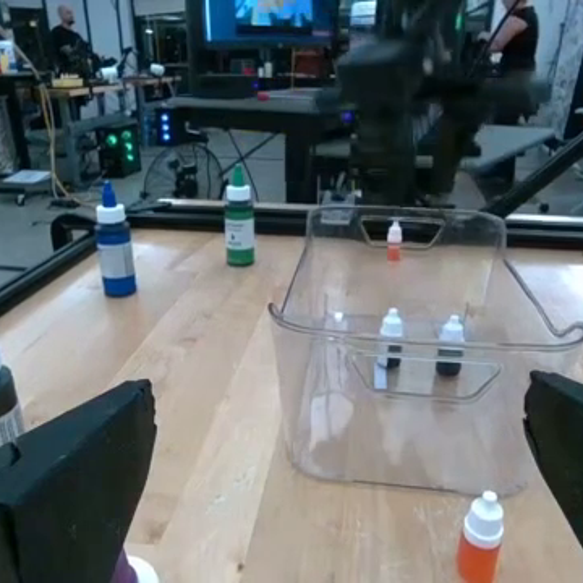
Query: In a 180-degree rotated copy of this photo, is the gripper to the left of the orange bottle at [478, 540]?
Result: no
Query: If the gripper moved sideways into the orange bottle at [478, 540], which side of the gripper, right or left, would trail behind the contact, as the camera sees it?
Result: left
